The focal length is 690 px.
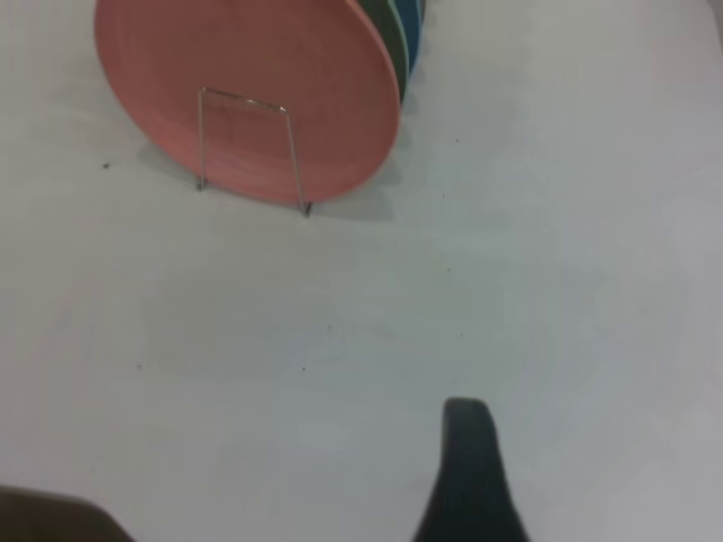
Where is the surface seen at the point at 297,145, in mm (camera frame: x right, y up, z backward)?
(-43, 97, -507)

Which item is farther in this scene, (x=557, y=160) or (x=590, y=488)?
(x=557, y=160)

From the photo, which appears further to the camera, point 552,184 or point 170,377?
point 552,184

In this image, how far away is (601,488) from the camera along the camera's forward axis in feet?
1.407

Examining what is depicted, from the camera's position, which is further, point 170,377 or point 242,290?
point 242,290

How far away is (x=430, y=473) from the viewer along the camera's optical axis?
0.426 meters

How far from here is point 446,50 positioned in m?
0.625

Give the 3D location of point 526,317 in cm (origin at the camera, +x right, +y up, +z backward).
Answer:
(12.1, -2.9, -48.8)

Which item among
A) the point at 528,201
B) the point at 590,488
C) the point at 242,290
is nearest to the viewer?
the point at 590,488

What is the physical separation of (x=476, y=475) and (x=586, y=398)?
390mm

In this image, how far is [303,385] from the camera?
0.450 m

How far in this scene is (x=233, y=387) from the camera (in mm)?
446

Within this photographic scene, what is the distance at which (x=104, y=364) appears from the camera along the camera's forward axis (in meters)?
0.449

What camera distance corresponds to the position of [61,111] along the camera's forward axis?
55.7cm

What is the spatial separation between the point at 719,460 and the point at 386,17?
350 mm

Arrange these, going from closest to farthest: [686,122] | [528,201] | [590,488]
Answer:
[590,488], [528,201], [686,122]

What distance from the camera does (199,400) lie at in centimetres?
44.0

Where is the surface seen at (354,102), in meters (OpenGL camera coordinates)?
(-0.001, 0.118, -0.465)

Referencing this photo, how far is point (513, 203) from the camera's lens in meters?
0.540

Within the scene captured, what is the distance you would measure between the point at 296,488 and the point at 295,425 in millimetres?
39

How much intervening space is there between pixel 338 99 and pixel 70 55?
26.6cm

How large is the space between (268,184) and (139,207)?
0.317 feet

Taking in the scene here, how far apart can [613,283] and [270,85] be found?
0.287 m
